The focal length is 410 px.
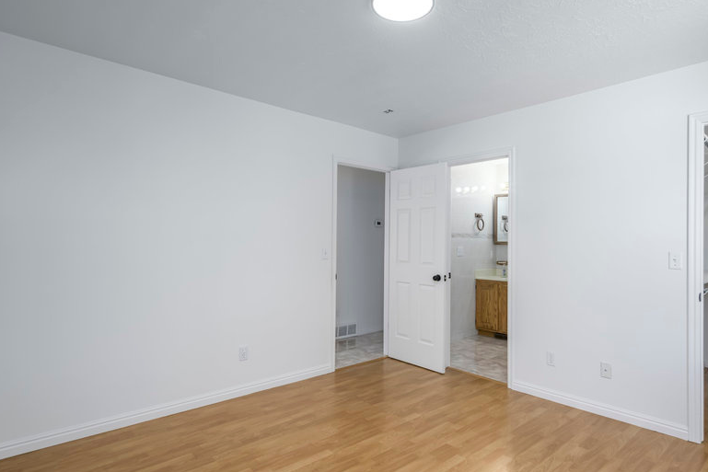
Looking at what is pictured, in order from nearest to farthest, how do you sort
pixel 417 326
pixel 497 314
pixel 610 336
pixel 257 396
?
pixel 610 336 → pixel 257 396 → pixel 417 326 → pixel 497 314

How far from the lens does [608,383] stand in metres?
3.01

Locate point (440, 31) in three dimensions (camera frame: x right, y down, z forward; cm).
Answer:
(50, -117, 229)

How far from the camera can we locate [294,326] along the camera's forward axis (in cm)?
388

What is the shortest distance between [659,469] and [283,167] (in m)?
3.50

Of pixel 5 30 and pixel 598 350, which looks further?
pixel 598 350

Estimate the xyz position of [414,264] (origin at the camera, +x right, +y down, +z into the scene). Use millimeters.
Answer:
(665, 306, 4358)

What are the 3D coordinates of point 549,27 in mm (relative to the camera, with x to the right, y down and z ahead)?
(1099, -1173, 2205)

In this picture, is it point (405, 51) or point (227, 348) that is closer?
point (405, 51)

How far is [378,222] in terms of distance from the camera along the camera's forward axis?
5.83m

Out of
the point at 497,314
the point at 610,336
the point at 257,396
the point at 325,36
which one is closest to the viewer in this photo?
the point at 325,36

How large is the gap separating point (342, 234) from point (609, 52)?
3.65m

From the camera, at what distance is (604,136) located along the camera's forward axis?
10.00 ft

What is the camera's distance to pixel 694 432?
8.43 feet

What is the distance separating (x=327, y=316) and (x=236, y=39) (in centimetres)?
263

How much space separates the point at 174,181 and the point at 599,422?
3.66m

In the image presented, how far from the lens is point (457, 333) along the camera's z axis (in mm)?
5392

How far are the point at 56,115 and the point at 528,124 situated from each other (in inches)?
140

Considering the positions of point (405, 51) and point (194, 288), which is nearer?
point (405, 51)

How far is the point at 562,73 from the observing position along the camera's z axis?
2.80 meters

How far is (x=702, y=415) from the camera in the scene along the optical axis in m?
2.58

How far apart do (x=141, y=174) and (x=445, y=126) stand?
9.32 ft

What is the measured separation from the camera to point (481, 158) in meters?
3.90
